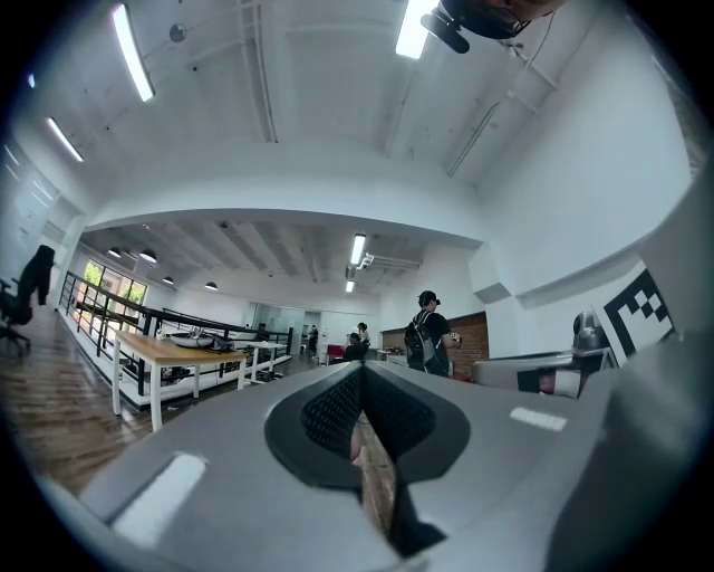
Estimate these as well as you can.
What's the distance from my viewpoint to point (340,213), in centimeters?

About 638.4cm.

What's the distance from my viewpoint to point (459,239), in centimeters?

About 712.3cm.

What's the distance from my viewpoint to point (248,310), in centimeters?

About 2075.0cm.

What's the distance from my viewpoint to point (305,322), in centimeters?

About 2444.8cm.

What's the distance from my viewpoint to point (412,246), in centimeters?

About 1430.6cm.

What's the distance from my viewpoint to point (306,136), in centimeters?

About 677.8cm.

